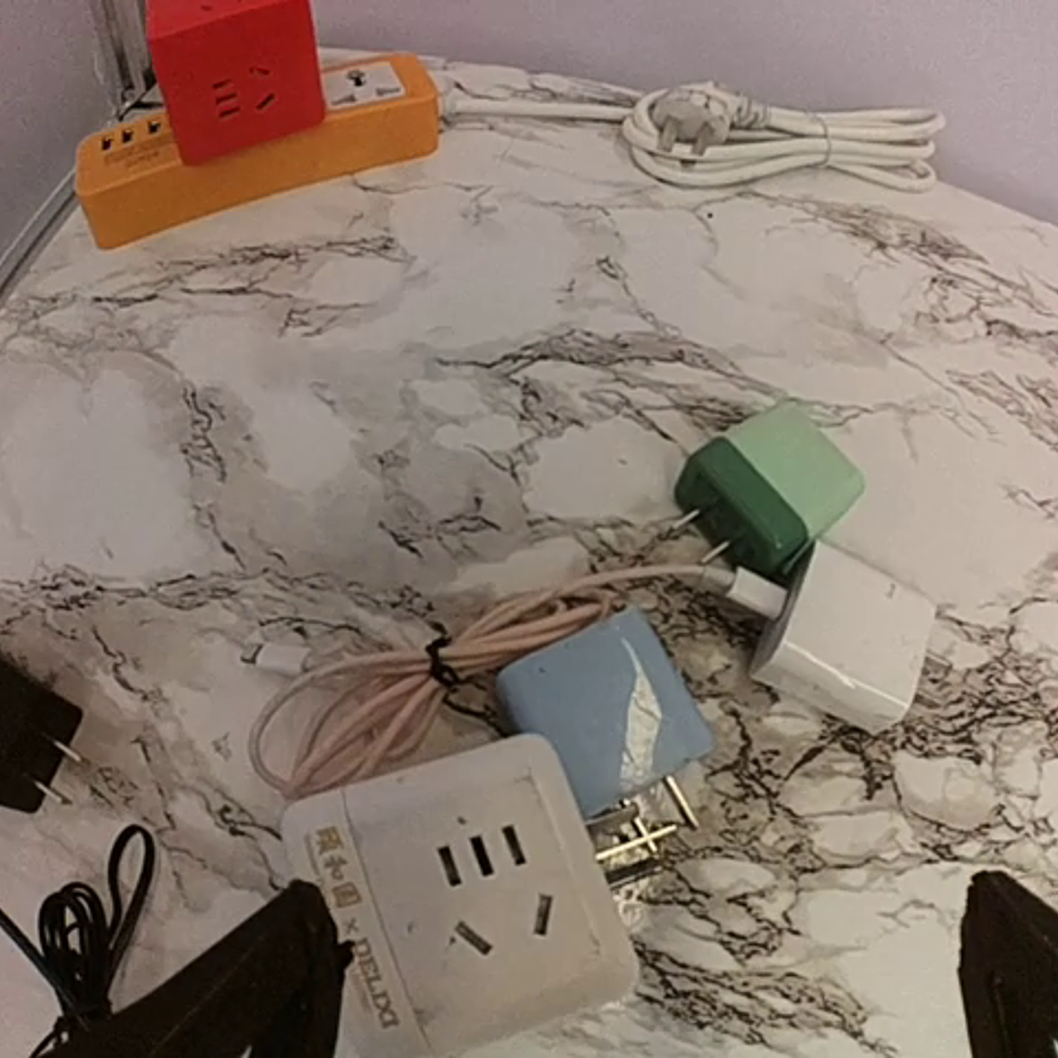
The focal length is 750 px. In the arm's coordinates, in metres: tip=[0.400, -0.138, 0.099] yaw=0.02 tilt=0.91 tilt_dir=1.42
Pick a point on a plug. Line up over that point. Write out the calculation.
Plug: at (3, 737)
Spot straight below the gripper: (606, 919)
Offset right in the picture ≈ -0.154 m
Offset up in the picture ≈ 0.025 m
Picture right, in the arm's axes = (cos(yaw), sin(yaw)) = (cos(0.02), sin(0.02)) = (1.000, 0.020)
Picture up, in the arm's axes = (-sin(yaw), cos(yaw)) = (-0.020, 1.000)
Move = offset right * picture right + offset up * picture up = -0.154 * (1.000, 0.020) + 0.025 * (-0.020, 1.000) = (-0.154, 0.022) m
New position = tip + move = (0.400, -0.138) + (-0.154, 0.022) = (0.246, -0.116) m
Length of the move = sqrt((-0.154)^2 + 0.022^2) = 0.156 m
Already lined up (within 0.02 m)? 0.156 >= 0.02, so no
